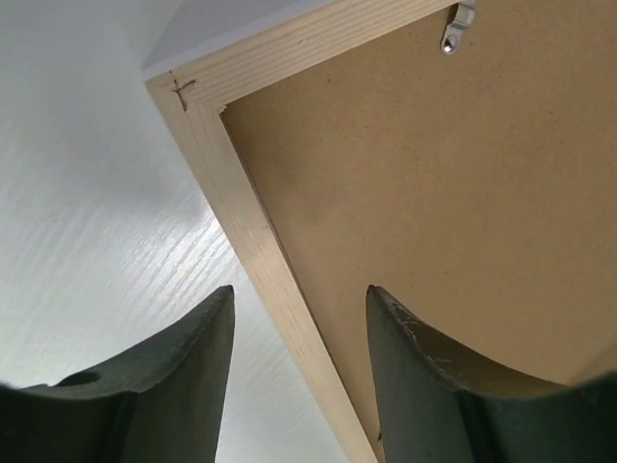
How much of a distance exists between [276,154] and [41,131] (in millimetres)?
77

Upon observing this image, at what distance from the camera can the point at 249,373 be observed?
20.1cm

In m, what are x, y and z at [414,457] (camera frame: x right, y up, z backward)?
(0.021, -0.046, -0.085)

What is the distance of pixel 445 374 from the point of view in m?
0.076

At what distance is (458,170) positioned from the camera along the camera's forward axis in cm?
19.1

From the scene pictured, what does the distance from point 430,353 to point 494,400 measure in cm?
3.6

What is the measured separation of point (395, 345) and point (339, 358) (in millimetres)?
122

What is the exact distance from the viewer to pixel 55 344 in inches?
6.49

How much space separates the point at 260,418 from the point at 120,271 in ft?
0.347

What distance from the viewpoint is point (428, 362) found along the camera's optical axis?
8.4 centimetres

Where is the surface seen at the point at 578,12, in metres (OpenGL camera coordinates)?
(0.107, 0.087, -0.174)

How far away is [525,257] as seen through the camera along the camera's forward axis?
22.8 cm

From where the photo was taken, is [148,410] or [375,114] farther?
[375,114]

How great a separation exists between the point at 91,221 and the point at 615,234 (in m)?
0.266

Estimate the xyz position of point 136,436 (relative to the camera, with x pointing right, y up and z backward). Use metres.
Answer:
(-0.025, -0.030, -0.062)

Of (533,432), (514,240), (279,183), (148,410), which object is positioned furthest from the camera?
(514,240)

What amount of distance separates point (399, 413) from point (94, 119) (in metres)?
0.125

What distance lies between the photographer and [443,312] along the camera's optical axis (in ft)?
0.747

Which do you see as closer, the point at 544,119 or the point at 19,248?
the point at 19,248

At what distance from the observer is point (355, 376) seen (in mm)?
228

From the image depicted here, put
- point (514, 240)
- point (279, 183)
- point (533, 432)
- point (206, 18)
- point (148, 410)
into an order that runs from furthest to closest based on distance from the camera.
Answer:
1. point (514, 240)
2. point (279, 183)
3. point (206, 18)
4. point (148, 410)
5. point (533, 432)

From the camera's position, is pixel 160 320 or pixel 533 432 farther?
pixel 160 320

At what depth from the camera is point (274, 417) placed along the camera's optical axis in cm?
21.7
